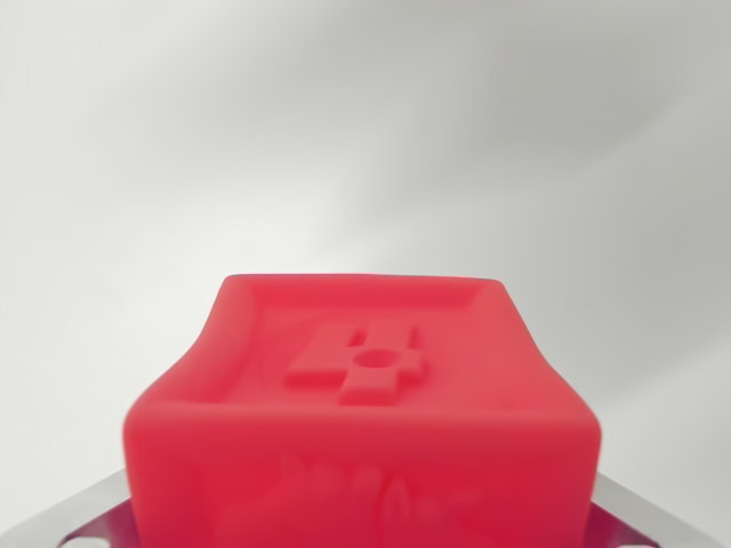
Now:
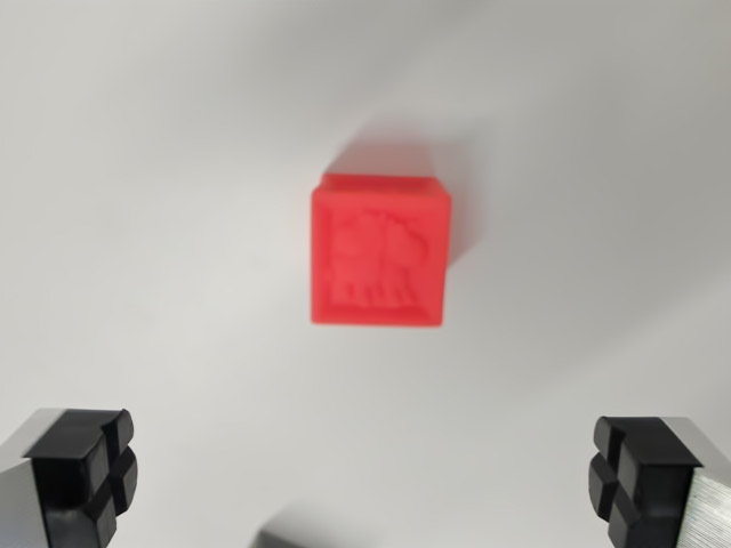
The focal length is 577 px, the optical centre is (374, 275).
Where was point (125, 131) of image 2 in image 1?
[103, 83]
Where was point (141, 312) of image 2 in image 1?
[108, 289]
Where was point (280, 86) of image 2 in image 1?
[283, 44]
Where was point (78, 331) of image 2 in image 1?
[35, 307]
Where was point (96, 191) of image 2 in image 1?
[66, 148]
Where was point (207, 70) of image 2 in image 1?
[201, 19]
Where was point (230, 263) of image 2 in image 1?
[213, 241]
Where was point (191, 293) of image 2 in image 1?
[166, 273]
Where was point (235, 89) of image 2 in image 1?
[232, 44]
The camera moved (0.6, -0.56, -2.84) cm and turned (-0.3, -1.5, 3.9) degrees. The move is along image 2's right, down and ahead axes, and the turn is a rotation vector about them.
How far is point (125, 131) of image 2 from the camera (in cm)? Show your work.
Same point in image 1: (103, 83)
Lens distortion: small
With the camera's turn undone = (103, 83) rotated by (0.3, 1.5, -3.9) degrees = (108, 100)
Parallax in y = 100 - 131 = -31 px
Pixels from centre = 100 - 275 = -175 px
Depth = (focal length * move down - pixels from centre * move ahead) / parallax = (577 * (-0.56) - (-175) * (-2.84)) / (-31) = (-323.12 - 497) / (-31) = -820.12 / (-31) = 26.5 cm
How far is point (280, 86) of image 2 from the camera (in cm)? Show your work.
Same point in image 1: (283, 44)
Lens distortion: small
With the camera's turn undone = (283, 44) rotated by (0.3, 1.5, -3.9) degrees = (283, 48)
Parallax in y = 48 - 86 = -38 px
Pixels from centre = 48 - 275 = -227 px
Depth = (focal length * move down - pixels from centre * move ahead) / parallax = (577 * (-0.56) - (-227) * (-2.84)) / (-38) = (-323.12 - 644.68) / (-38) = -967.8 / (-38) = 25.5 cm
